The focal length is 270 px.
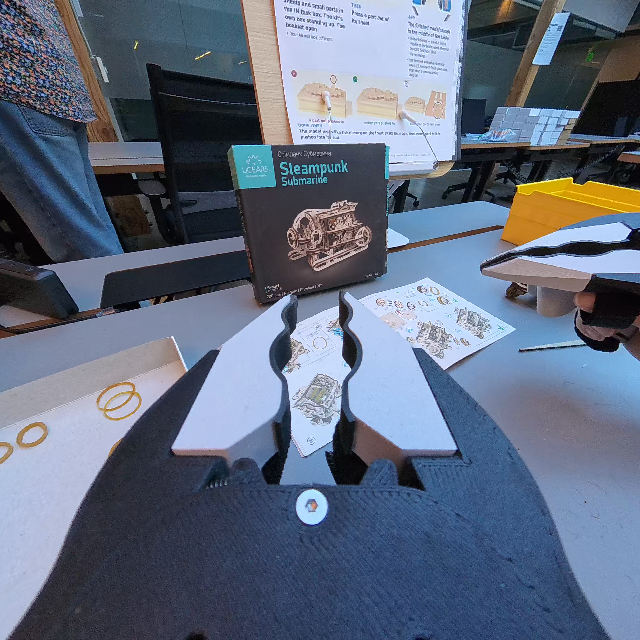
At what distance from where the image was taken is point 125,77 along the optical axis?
285.9 centimetres

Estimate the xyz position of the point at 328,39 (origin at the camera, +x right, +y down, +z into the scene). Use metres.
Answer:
(0.010, -0.342, 0.328)

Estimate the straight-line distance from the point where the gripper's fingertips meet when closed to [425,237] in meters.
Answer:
0.49

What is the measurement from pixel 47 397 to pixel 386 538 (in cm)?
29.4

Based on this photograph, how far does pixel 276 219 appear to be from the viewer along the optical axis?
0.31 metres

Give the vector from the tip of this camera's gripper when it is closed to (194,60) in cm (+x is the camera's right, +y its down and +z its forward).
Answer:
(-141.7, -290.5, 287.2)

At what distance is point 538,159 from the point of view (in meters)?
2.71

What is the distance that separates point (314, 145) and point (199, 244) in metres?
0.29

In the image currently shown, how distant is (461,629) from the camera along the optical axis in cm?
3.7

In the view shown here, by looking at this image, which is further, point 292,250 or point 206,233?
point 206,233

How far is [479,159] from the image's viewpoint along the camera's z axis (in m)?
2.30

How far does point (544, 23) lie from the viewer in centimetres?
317.0

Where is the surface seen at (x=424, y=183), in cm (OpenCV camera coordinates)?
(166.6, -216.4, 426.8)

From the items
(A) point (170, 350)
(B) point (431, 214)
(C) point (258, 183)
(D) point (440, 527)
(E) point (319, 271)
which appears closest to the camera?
(D) point (440, 527)

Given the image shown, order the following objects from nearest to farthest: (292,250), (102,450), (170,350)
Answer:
(102,450) < (170,350) < (292,250)

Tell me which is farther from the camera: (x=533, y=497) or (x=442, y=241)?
(x=442, y=241)

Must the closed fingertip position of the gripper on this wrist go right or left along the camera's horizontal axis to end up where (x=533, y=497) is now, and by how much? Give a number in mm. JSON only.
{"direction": "right", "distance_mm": 44}

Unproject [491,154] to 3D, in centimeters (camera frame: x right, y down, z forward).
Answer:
(149.7, -144.2, 234.4)

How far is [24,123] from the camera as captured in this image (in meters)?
0.72

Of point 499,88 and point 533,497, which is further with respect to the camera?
point 499,88

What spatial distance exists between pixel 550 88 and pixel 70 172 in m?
7.21

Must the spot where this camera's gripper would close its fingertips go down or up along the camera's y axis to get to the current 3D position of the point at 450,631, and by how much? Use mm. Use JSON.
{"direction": "down", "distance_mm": 58}

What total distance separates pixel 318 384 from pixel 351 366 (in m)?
0.16

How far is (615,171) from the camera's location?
4.10 metres

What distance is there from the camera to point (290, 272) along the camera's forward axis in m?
0.34

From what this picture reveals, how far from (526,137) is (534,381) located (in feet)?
10.96

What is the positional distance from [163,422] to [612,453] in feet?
1.07
